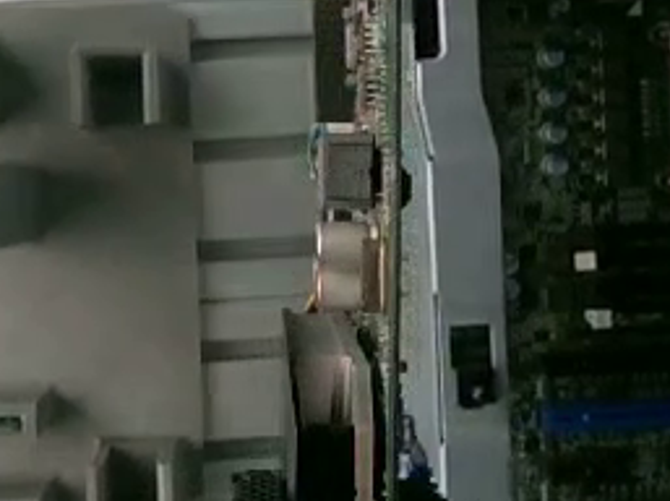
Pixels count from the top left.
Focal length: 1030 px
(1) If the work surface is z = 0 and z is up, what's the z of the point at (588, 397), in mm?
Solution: about 16 mm
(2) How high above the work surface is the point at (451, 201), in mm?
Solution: about 166 mm
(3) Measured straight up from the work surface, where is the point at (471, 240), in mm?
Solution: about 166 mm
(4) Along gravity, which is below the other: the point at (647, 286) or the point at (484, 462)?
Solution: the point at (647, 286)
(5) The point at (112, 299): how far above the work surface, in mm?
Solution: about 0 mm
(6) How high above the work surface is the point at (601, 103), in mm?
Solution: about 20 mm
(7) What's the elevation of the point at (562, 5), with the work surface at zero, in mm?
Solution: about 22 mm
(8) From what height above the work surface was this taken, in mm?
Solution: about 407 mm
